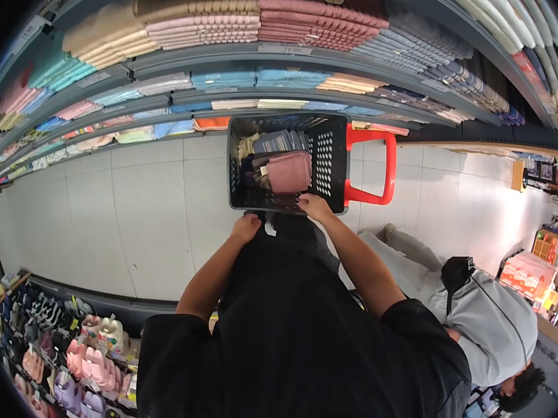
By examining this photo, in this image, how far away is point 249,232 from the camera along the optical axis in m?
0.602

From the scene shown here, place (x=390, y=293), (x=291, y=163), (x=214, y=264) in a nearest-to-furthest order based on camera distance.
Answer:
(x=390, y=293)
(x=214, y=264)
(x=291, y=163)

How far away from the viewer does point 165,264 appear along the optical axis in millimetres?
1502

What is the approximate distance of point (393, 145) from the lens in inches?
20.85

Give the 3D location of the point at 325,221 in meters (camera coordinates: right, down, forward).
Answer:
(0.123, 0.032, 0.557)

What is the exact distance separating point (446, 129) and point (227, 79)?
1102 millimetres

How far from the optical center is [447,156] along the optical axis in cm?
171.1

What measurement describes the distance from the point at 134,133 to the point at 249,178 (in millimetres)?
774

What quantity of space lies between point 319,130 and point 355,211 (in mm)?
827

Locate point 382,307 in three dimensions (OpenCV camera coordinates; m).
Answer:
(0.174, 0.168, 0.306)

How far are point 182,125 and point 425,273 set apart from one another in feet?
4.829

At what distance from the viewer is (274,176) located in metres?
1.040

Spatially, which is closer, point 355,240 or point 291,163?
point 355,240

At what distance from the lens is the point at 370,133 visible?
61.1cm

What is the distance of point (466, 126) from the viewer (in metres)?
0.690

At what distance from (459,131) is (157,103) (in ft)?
4.363

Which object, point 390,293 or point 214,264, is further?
point 214,264

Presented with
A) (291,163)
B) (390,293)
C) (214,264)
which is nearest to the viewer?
(390,293)

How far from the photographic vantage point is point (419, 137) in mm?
1090

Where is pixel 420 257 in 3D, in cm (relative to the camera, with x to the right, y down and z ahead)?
(89.2, 31.0, 112.4)

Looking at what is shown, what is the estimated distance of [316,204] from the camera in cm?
61.1

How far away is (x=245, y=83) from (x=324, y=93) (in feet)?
0.903
